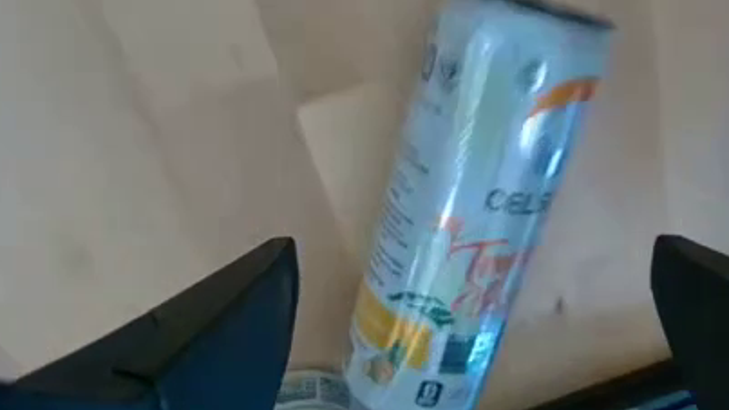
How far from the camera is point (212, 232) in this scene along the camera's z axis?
0.227 metres

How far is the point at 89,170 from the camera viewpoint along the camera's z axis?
212 millimetres

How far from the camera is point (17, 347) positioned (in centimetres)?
24.0

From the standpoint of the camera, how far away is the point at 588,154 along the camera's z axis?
0.228m

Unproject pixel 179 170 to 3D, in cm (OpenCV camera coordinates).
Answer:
(-6.5, -1.3, 21.5)

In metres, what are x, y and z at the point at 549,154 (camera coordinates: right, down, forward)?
(0.057, -0.016, 0.178)

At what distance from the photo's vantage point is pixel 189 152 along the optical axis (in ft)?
0.699

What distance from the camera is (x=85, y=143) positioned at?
0.683 feet

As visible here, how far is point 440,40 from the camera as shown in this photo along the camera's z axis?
18.0cm

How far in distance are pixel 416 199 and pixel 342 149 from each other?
4.1cm

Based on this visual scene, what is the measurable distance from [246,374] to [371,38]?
0.143 metres

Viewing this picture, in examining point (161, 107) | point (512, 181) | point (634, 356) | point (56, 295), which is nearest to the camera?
point (512, 181)

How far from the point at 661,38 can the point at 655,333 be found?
0.141 meters

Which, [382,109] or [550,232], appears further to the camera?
[550,232]

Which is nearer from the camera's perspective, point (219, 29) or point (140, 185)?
point (219, 29)

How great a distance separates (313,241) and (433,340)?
61 mm

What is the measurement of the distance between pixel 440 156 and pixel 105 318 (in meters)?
0.147

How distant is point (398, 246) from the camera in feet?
0.650

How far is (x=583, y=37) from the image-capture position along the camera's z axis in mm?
171

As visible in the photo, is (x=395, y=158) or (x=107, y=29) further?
(x=395, y=158)

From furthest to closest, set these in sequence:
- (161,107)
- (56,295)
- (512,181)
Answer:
(56,295) > (161,107) > (512,181)

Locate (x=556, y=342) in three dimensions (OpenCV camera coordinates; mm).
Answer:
(88, 63, 267)

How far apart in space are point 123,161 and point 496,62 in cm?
13.2
